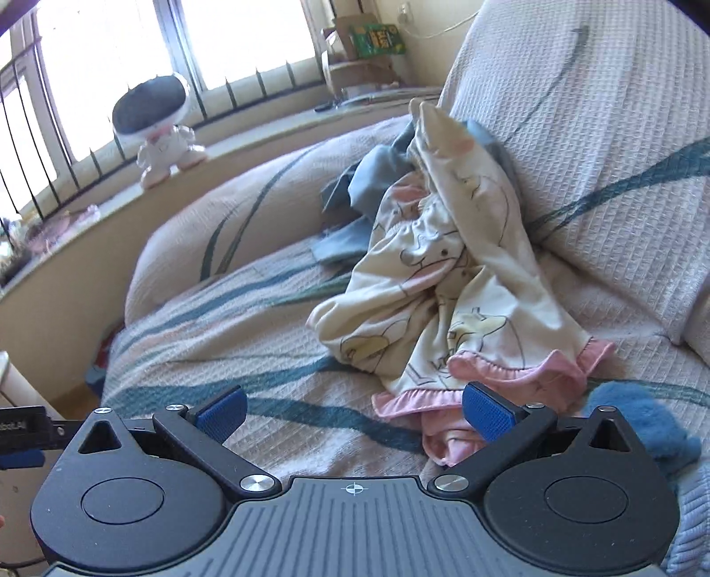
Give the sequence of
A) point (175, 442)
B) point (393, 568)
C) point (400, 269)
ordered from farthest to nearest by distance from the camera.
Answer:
point (400, 269) → point (175, 442) → point (393, 568)

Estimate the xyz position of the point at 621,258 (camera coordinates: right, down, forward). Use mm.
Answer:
(233, -35, 219)

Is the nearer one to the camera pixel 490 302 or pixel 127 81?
pixel 490 302

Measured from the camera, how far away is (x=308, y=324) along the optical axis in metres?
0.28

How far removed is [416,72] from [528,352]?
1.22 m

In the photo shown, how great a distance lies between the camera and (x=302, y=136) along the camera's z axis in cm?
74.4

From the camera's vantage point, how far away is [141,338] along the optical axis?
14.27 inches

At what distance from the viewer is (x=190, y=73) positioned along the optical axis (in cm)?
95.7

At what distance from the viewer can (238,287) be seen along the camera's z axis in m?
0.41

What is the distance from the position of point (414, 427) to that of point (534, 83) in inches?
16.08

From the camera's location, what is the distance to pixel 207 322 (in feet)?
1.19

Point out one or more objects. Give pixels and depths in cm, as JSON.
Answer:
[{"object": "grey-blue garment", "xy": [355, 195], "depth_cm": 38.3}, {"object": "back cushion", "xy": [599, 156], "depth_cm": 23.2}, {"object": "cream printed garment", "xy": [444, 284], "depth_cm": 28.3}, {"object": "armrest", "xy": [231, 213], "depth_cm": 50.2}]

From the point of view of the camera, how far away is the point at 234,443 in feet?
0.73

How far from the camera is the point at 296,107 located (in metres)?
1.12

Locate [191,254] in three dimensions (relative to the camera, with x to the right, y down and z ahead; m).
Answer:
(-0.265, -0.071, 0.475)

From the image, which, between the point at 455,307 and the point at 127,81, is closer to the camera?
the point at 455,307

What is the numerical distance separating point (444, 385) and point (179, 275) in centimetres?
43.9

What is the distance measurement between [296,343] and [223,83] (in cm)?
123.9
